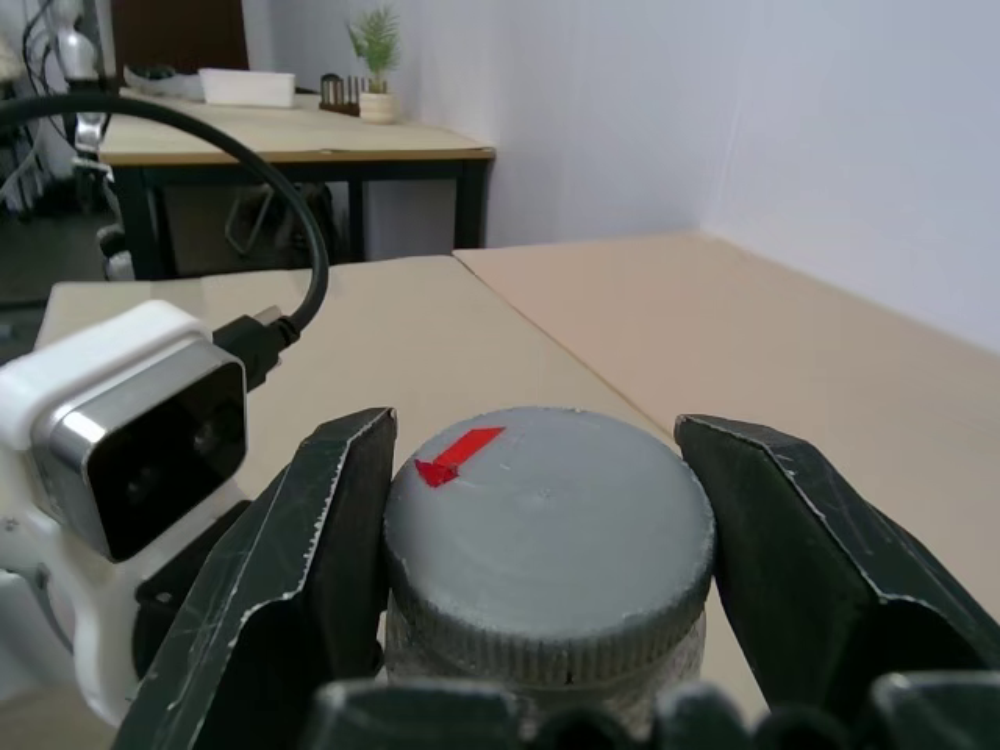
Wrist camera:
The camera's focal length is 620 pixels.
<question>Give your best guess for how wide the grey lid @ (553, 563) is. Answer in a sentence.</question>
<answer>To grasp the grey lid @ (553, 563), the gripper must open about 0.042 meters.</answer>
